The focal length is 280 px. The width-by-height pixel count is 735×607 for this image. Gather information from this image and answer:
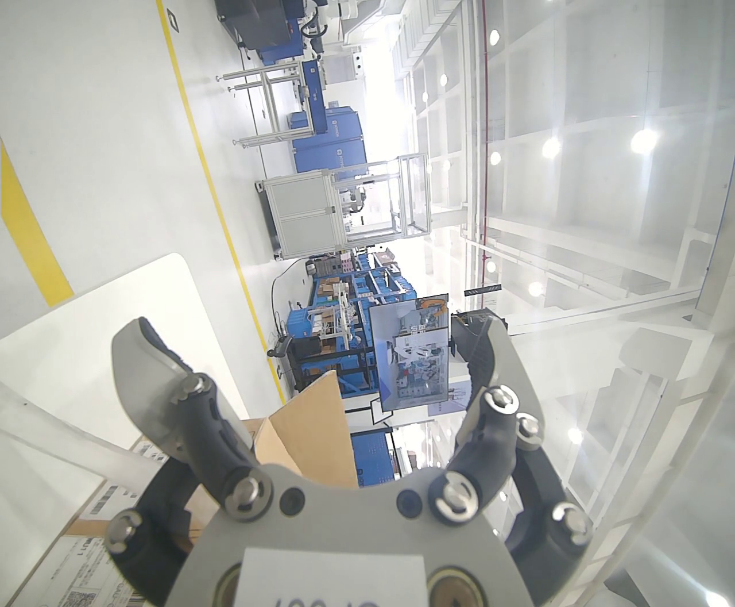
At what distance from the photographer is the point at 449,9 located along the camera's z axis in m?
6.132

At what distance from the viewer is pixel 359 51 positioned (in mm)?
7380

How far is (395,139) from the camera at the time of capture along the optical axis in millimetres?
8314

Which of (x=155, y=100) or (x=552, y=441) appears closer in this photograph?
(x=155, y=100)

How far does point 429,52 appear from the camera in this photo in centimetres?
728.9

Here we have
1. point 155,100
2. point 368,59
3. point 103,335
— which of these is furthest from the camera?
point 368,59

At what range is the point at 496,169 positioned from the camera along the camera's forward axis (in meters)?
6.355

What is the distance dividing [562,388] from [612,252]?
7.434ft

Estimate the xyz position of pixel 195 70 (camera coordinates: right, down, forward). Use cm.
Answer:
(-118.1, -179.9, 195.0)

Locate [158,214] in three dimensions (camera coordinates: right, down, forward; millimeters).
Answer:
(-970, -471, 1344)

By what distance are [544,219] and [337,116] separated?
5.062 meters

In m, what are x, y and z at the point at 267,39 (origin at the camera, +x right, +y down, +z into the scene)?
(-1.017, -3.279, 3.143)

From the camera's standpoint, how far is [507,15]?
496.0cm

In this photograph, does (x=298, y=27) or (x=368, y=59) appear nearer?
(x=298, y=27)

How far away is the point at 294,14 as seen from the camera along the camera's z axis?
118.49 inches

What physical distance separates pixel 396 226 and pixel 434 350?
188.3 cm

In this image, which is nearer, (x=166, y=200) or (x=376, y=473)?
(x=166, y=200)

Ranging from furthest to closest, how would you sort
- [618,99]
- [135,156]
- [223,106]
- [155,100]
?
[618,99] → [223,106] → [155,100] → [135,156]

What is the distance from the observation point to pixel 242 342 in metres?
2.108

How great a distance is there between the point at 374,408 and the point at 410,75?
9396 mm

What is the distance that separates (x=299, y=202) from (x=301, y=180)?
0.813ft

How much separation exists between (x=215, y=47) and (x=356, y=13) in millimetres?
1678

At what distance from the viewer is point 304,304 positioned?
4888 mm
